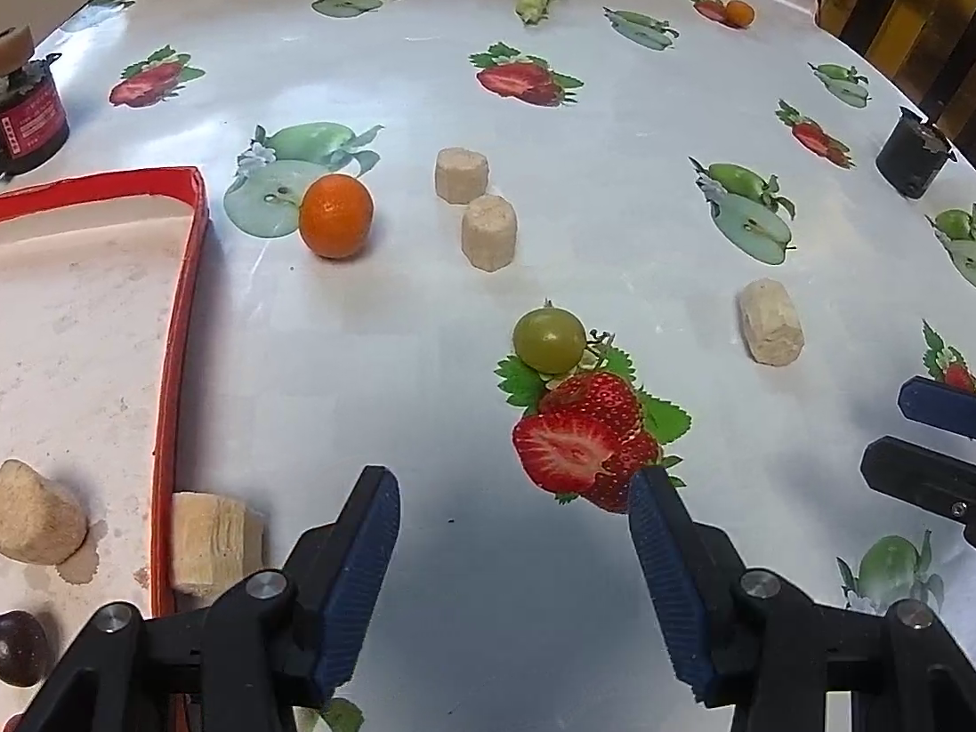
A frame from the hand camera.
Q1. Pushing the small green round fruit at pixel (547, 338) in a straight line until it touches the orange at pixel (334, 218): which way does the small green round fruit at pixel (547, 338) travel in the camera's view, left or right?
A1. left

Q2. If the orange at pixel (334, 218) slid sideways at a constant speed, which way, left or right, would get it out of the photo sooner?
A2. left

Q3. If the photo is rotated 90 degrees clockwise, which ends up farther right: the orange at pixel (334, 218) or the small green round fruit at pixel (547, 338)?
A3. the orange

